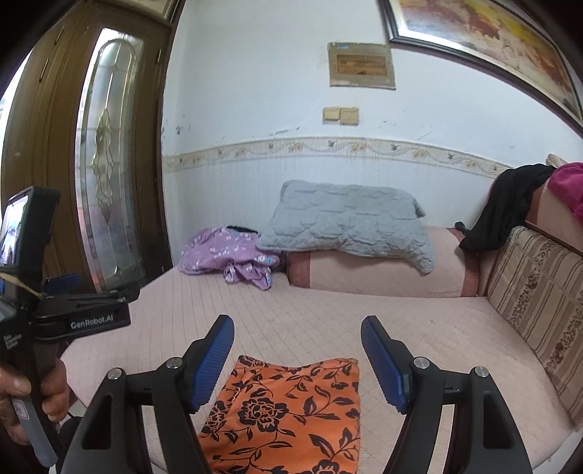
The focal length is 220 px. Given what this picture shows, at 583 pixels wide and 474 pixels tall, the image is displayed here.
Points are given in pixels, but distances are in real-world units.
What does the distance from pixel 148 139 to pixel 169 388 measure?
1.42 m

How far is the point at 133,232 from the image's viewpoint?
3.286 ft

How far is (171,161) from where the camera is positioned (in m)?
1.17

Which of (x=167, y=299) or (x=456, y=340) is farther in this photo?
(x=167, y=299)

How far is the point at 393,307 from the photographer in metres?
0.69

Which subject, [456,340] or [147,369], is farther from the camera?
[456,340]

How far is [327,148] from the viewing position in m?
0.98

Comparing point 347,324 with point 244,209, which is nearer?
point 347,324

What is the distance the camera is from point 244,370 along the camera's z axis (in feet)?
1.28

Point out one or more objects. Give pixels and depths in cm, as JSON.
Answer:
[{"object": "pillow", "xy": [346, 218], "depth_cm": 77.5}]

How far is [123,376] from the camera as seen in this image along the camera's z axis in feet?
0.20

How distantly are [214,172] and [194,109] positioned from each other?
0.46 meters

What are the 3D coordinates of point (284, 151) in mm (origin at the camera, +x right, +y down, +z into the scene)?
(-53, -524, 1029)

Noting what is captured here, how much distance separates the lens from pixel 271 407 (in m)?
0.31

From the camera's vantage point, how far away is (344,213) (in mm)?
796

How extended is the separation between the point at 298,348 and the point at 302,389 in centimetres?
18.0

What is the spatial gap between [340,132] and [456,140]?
23.85 inches

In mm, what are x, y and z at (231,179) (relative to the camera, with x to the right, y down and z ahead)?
(-351, -426, 1144)
